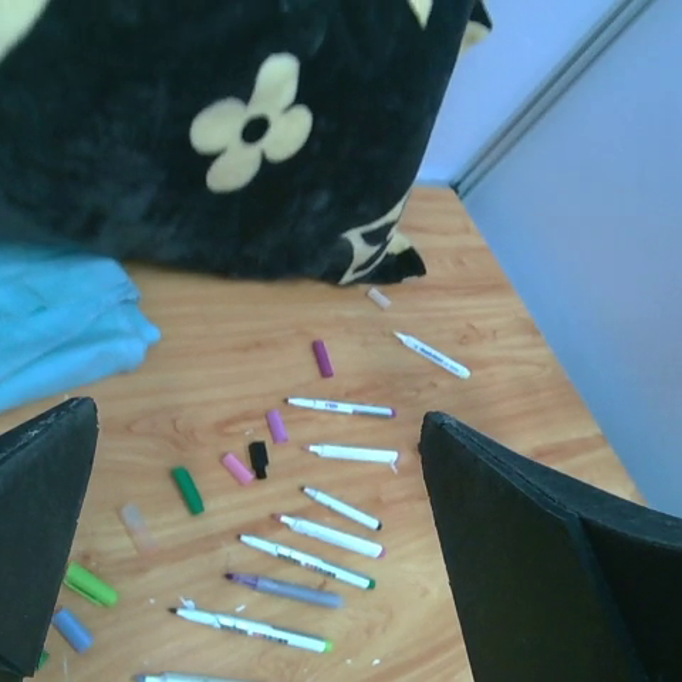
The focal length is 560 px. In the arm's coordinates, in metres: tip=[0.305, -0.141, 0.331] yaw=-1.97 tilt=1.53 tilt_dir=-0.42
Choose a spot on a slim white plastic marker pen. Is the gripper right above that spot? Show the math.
Slim white plastic marker pen: at (345, 540)
Going straight down, the gripper lands at: (81, 621)
Gap right in the picture ≈ 0.213 m
Gap up in the picture ≈ 0.088 m
Picture right, in the arm's axes = (cos(yaw), sin(yaw)) = (cos(-1.97), sin(-1.97)) = (-0.389, -0.921)
Picture up, in the arm's axes = (-sin(yaw), cos(yaw)) = (0.921, -0.389)
Move = gap right * picture right + gap up * picture up = 0.213 * (-0.389, -0.921) + 0.088 * (0.921, -0.389) = (-0.002, -0.230) m
Target = tip + move = (0.305, -0.141) + (-0.002, -0.230) = (0.303, -0.371) m
Distance to move = sqrt((-0.002)^2 + (-0.230)^2) = 0.230 m
Lined up (within 0.02 m)? 0.230 >= 0.02, so no
